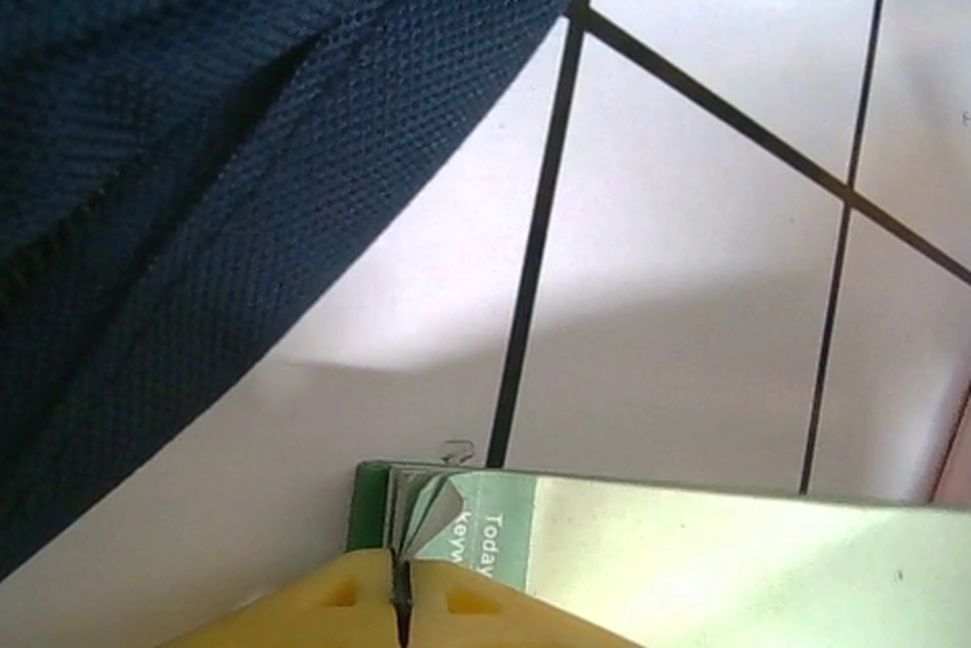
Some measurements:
For a student exercise: find the displacement, in the gripper frame, from the fingertips to the large navy-blue fabric backpack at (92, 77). Go 0.028 m to the left, 0.058 m up and 0.007 m forward.
